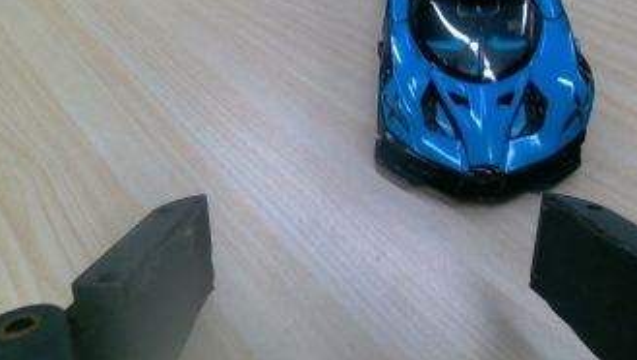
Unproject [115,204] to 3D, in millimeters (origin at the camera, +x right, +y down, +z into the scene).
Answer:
(-74, 9, 156)

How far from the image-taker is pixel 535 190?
0.439 ft

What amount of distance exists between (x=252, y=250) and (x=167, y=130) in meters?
0.068

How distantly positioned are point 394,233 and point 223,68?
0.107 m

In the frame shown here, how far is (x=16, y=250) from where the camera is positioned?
0.151m

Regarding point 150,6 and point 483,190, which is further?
point 150,6

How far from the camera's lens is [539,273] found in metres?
0.096

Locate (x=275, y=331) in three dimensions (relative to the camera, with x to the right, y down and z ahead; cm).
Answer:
(-1.2, 4.5, 12.3)

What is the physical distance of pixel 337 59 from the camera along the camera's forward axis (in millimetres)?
181

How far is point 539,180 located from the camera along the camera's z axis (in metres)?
0.130

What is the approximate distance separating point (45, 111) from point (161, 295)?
0.155m

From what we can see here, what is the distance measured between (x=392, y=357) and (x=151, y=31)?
184 mm

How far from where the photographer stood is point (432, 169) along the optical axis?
132mm

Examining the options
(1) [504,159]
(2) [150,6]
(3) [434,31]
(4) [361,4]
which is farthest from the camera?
(2) [150,6]

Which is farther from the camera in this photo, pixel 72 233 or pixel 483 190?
pixel 72 233

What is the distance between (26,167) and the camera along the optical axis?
6.77 inches

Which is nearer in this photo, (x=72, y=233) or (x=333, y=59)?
(x=72, y=233)

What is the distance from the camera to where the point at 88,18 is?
0.223m

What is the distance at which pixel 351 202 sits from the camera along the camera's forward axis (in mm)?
143

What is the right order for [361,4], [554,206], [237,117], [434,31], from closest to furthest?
1. [554,206]
2. [434,31]
3. [237,117]
4. [361,4]

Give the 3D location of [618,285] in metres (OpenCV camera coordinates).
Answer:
(0.052, 0.018, 0.070)

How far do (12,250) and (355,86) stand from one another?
0.140 m

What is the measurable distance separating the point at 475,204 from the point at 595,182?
0.040 meters
